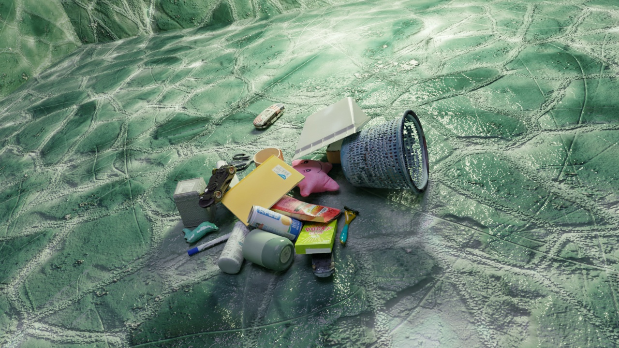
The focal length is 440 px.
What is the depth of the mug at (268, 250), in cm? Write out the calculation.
Edges: (243, 242), (293, 258)
Real size ≈ 12.9 cm
Size in pixels = √((293 − 243)² + (258 − 242)²) = 52 px
Depth = focal length × real size / size in pixels = 440 × 12.9 / 52 = 109.2 cm
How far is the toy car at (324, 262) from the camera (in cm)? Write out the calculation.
Edges: (323, 252), (323, 277)
Real size ≈ 6.0 cm
Size in pixels = 277 − 252 = 25 px
Depth = focal length × real size / size in pixels = 440 × 6.0 / 25 = 105.6 cm
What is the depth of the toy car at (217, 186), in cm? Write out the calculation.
Edges: (227, 164), (207, 207)
Real size ≈ 13.4 cm
Size in pixels = √((227 − 207)² + (207 − 164)²) = 47 px
Depth = focal length × real size / size in pixels = 440 × 13.4 / 47 = 125.4 cm
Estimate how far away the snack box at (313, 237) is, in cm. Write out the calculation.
Edges: (295, 242), (334, 241)
Real size ≈ 9.6 cm
Size in pixels = √((334 − 295)² + (242 − 241)²) = 39 px
Depth = focal length × real size / size in pixels = 440 × 9.6 / 39 = 108.3 cm
